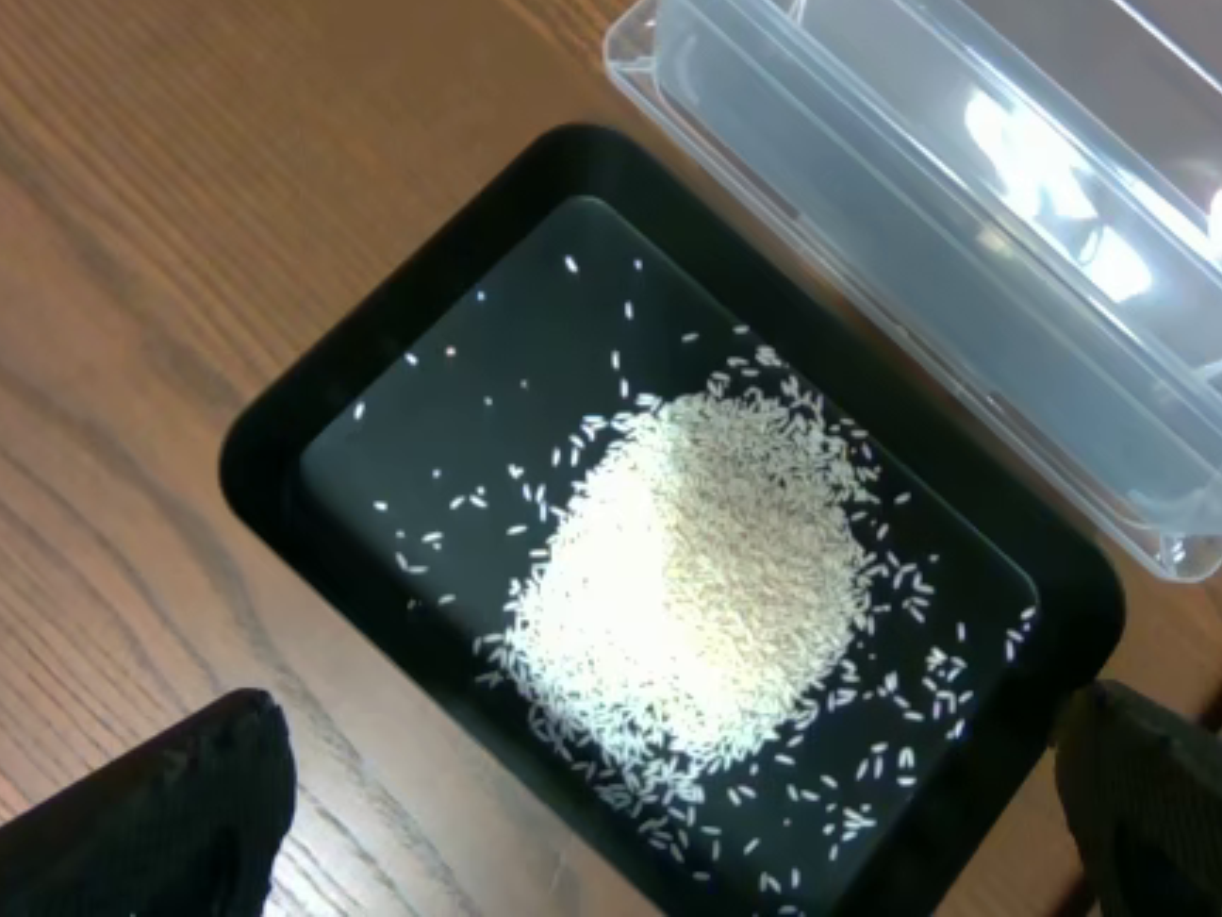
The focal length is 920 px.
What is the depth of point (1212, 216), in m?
0.38
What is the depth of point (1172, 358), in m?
0.27
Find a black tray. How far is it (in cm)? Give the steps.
Position in the image: (513, 292)
Opposite edges: (393, 278), (985, 830)
Span in pixels = sqrt((985 - 393)^2 + (830 - 278)^2) = 809 px
Actual span ≈ 28.3 cm
Distance from the camera = focal length * actual span / span in pixels = 920 * 28.3 / 809 = 32.2 cm
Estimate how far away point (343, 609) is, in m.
0.32
